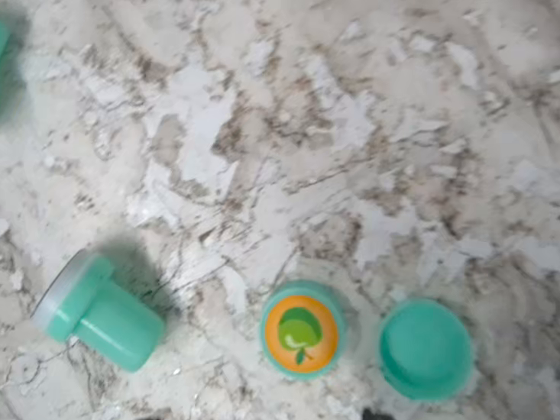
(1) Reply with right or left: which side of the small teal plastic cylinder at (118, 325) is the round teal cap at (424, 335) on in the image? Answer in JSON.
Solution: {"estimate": "right"}
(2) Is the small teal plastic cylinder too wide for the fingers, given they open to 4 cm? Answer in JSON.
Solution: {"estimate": false}
